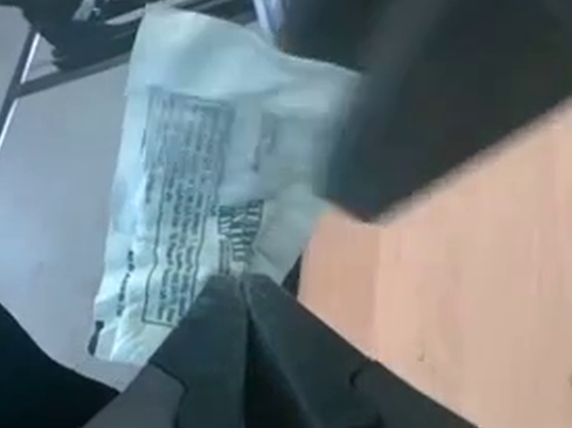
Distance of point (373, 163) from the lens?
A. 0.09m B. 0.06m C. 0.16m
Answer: A
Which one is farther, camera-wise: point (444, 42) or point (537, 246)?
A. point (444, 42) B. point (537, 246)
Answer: B
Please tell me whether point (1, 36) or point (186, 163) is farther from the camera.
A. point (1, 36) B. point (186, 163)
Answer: A
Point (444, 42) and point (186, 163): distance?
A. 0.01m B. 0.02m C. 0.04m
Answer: C
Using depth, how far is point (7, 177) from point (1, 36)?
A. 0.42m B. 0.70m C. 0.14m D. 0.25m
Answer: B
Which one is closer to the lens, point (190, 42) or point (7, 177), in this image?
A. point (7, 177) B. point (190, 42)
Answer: B
